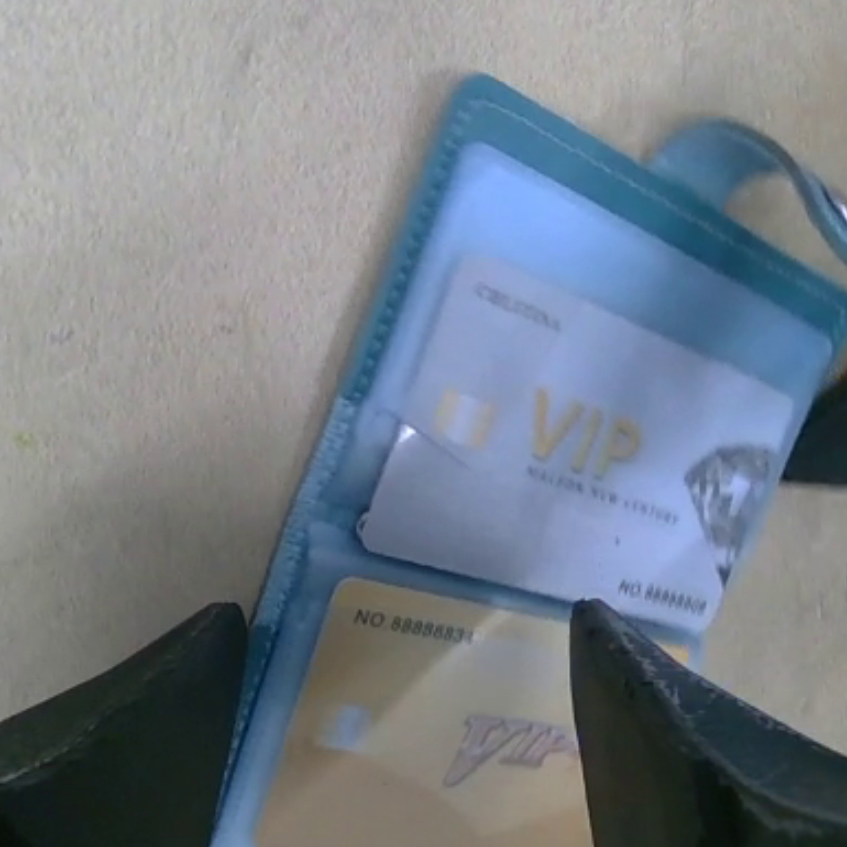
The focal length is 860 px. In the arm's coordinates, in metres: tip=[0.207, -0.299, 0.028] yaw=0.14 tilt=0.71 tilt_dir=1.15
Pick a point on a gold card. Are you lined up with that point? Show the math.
Gold card: at (430, 749)
Where the gripper would land if it went straight down: (394, 608)
Gap right in the picture ≈ 0.007 m
Gap up in the picture ≈ -0.030 m
Picture right, in the arm's axes = (cos(yaw), sin(yaw)) = (cos(0.14), sin(0.14)) = (0.990, 0.140)
Picture up, in the arm's axes = (-sin(yaw), cos(yaw)) = (-0.140, 0.990)
Move = gap right * picture right + gap up * picture up = 0.007 * (0.990, 0.140) + (-0.030) * (-0.140, 0.990) = (0.011, -0.029) m
Target = tip + move = (0.207, -0.299) + (0.011, -0.029) = (0.218, -0.328) m
Length of the move = sqrt(0.011^2 + (-0.029)^2) = 0.031 m
Lined up (within 0.02 m)? 0.031 >= 0.02, so no
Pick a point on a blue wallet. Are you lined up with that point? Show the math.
Blue wallet: at (590, 364)
Where the gripper would land if it went straight down: (394, 608)
Gap right in the picture ≈ 0.038 m
Gap up in the picture ≈ 0.042 m
Picture right, in the arm's axes = (cos(yaw), sin(yaw)) = (cos(0.14), sin(0.14)) = (0.990, 0.140)
Picture up, in the arm's axes = (-sin(yaw), cos(yaw)) = (-0.140, 0.990)
Move = gap right * picture right + gap up * picture up = 0.038 * (0.990, 0.140) + 0.042 * (-0.140, 0.990) = (0.032, 0.047) m
Target = tip + move = (0.207, -0.299) + (0.032, 0.047) = (0.239, -0.252) m
Length of the move = sqrt(0.032^2 + 0.047^2) = 0.057 m
Lined up (within 0.02 m)? 0.057 >= 0.02, so no
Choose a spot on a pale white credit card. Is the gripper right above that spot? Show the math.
Pale white credit card: at (577, 458)
Where the gripper would land if it went straight down: (394, 608)
Gap right in the picture ≈ 0.036 m
Gap up in the picture ≈ 0.024 m
Picture right, in the arm's axes = (cos(yaw), sin(yaw)) = (cos(0.14), sin(0.14)) = (0.990, 0.140)
Picture up, in the arm's axes = (-sin(yaw), cos(yaw)) = (-0.140, 0.990)
Move = gap right * picture right + gap up * picture up = 0.036 * (0.990, 0.140) + 0.024 * (-0.140, 0.990) = (0.032, 0.029) m
Target = tip + move = (0.207, -0.299) + (0.032, 0.029) = (0.239, -0.270) m
Length of the move = sqrt(0.032^2 + 0.029^2) = 0.043 m
Lined up (within 0.02 m)? 0.043 >= 0.02, so no
